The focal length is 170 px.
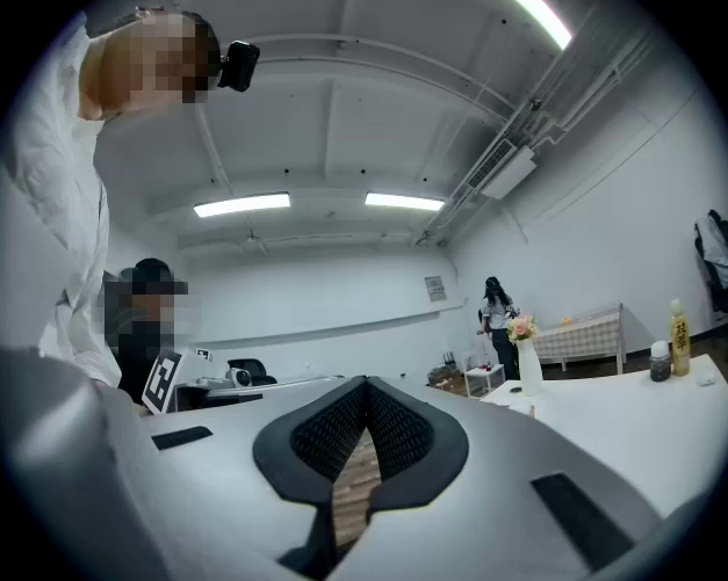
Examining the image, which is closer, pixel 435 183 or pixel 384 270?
pixel 435 183

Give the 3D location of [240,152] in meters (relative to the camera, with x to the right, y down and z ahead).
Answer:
(-1.551, -1.736, 1.591)

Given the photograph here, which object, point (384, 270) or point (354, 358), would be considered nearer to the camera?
point (354, 358)

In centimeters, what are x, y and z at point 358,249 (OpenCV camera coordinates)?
(-12.0, -83.6, 353.3)

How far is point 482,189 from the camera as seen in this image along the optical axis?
2.134 m

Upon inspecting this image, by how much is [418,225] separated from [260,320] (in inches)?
142.33

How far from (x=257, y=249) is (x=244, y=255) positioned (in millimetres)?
278

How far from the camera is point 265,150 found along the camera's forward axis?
66.13 inches

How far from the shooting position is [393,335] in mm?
3233

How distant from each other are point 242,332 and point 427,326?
11.542 ft

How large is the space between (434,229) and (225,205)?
141.56 inches

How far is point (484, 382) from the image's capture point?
93.34 inches

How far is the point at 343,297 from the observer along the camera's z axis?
3193 millimetres

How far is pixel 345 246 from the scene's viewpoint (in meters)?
3.493

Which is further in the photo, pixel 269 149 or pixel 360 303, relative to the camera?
pixel 360 303

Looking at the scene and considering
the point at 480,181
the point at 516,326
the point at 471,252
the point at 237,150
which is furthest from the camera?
the point at 471,252

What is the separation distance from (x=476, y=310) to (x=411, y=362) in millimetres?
1811

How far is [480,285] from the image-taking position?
3230 millimetres

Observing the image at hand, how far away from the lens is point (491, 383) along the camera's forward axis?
2.217 metres

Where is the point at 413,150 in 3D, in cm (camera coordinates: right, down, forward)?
(70.7, -201.2, 205.4)

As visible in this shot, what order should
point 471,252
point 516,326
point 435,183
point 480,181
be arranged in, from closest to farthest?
point 516,326 → point 480,181 → point 435,183 → point 471,252

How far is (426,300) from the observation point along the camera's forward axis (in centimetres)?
354.4

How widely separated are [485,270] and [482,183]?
1.689 m
